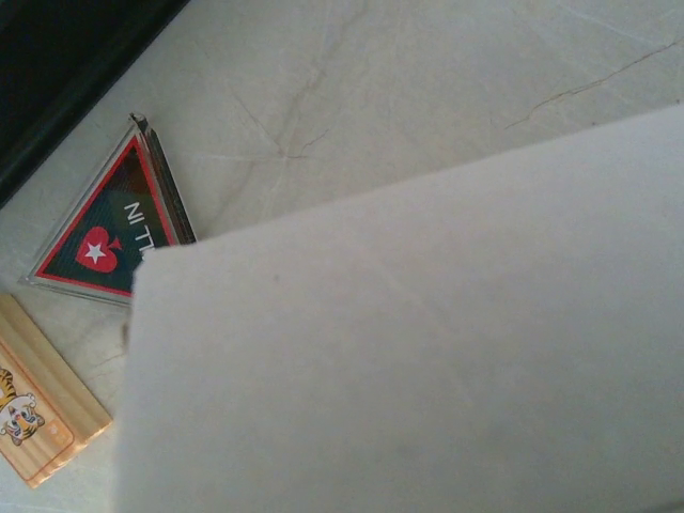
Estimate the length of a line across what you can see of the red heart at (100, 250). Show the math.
Actual span ≈ 1.3 cm
Edges: (92, 269), (108, 233)
Apparent span = √((108 - 92)² + (269 - 233)²) = 39 px
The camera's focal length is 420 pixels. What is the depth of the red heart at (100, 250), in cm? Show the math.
Distance = focal length · actual span / apparent span = 420 · 1.3 / 39 = 14.0 cm
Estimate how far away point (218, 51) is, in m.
0.131
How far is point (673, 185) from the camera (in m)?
0.111
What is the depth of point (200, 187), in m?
0.135
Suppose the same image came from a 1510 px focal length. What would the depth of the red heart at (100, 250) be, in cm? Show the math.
Distance = focal length · actual span / apparent span = 1510 · 1.3 / 39 = 50.3 cm
